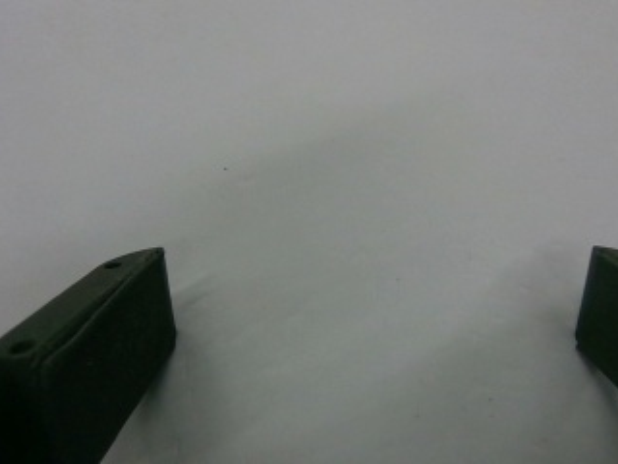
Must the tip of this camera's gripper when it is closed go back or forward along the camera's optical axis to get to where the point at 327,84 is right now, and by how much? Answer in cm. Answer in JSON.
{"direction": "forward", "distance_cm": 2.2}

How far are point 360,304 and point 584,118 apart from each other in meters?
0.093

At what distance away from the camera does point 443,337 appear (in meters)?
0.097

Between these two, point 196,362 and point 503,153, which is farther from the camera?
point 503,153

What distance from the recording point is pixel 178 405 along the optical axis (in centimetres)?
9.5

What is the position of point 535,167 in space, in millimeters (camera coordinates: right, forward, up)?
(66, 116, 19)

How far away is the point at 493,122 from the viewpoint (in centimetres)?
12.5

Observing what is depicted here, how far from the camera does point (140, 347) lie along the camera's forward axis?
76 millimetres

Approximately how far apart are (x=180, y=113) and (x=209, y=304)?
0.062 metres

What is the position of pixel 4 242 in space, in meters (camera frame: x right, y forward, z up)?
(-0.078, 0.114, -0.003)

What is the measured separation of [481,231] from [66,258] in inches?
4.24

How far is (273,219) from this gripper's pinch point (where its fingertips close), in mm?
30

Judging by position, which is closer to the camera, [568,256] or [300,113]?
[568,256]

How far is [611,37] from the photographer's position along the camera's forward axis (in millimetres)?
140

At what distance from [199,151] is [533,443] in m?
0.112

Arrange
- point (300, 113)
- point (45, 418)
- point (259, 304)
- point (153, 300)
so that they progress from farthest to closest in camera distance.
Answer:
point (300, 113), point (259, 304), point (153, 300), point (45, 418)

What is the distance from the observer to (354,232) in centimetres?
11.0

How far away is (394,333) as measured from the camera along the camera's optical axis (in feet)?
0.322

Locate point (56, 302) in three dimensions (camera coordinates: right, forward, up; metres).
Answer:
(-0.039, 0.067, -0.011)

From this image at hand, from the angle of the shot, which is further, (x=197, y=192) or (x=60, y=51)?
(x=60, y=51)

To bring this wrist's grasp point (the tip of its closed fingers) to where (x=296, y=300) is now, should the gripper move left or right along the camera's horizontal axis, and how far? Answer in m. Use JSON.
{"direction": "left", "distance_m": 0.022}

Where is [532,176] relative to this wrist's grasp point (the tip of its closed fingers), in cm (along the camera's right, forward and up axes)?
(4.5, 0.3, 2.3)

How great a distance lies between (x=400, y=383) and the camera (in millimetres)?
93

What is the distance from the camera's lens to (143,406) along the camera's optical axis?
95mm

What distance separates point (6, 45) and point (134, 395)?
0.450 feet

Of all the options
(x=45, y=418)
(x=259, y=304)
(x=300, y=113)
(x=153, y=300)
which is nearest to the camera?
(x=45, y=418)

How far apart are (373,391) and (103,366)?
55 millimetres
